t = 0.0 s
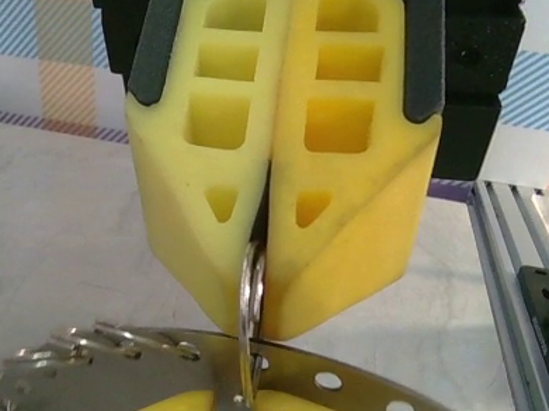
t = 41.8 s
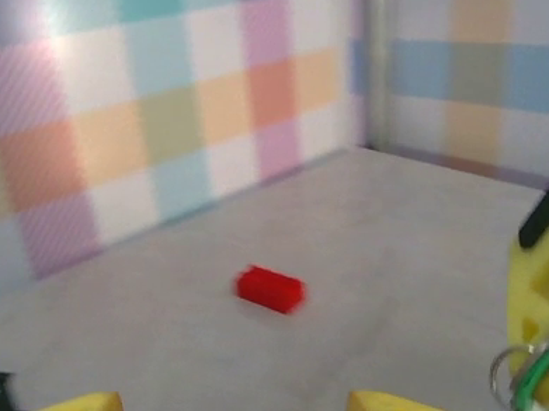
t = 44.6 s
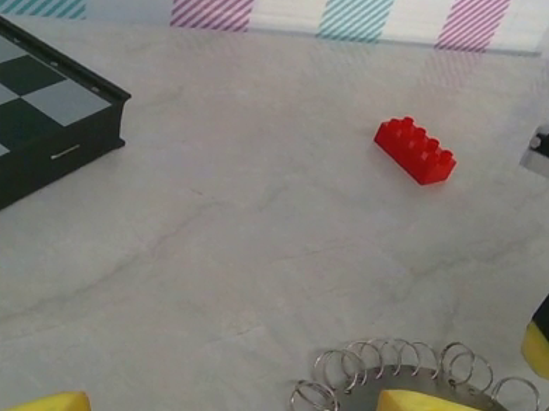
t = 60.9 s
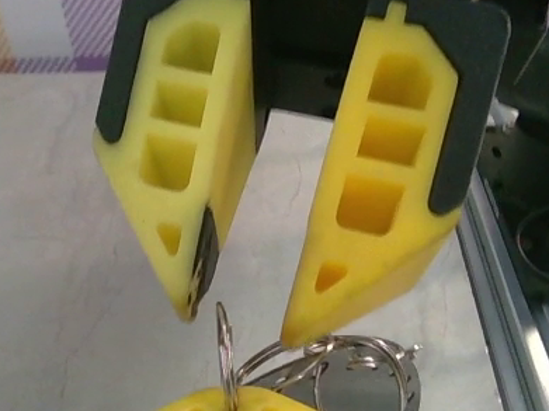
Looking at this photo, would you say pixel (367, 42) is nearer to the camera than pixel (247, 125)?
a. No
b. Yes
b
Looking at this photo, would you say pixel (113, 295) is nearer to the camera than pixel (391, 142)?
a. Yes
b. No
b
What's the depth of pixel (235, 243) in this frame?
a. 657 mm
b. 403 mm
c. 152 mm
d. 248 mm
b
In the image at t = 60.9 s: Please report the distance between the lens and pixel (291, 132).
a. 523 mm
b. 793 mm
a
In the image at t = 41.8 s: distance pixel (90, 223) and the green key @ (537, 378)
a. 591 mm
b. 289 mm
a
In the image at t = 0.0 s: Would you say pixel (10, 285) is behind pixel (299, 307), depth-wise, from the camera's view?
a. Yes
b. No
a
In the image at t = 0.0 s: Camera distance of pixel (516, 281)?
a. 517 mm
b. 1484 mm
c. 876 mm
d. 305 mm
a
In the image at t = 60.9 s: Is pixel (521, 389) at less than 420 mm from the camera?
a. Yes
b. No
a
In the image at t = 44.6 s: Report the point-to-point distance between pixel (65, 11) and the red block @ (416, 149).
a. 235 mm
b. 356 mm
b
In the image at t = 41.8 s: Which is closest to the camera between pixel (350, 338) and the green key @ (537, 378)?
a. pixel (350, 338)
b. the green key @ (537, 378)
b
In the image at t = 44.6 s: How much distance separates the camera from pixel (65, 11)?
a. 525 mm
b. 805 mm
a
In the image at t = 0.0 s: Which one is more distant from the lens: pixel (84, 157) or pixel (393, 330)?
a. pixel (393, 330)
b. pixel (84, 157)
b
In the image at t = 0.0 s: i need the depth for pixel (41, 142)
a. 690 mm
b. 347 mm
a
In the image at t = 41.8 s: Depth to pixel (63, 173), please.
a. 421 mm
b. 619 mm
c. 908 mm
b
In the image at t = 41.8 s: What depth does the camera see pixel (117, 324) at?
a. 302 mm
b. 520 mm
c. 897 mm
b
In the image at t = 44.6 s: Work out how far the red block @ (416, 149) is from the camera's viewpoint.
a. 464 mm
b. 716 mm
a
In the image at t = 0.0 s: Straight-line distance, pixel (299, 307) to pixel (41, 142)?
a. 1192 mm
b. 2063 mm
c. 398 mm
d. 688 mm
d
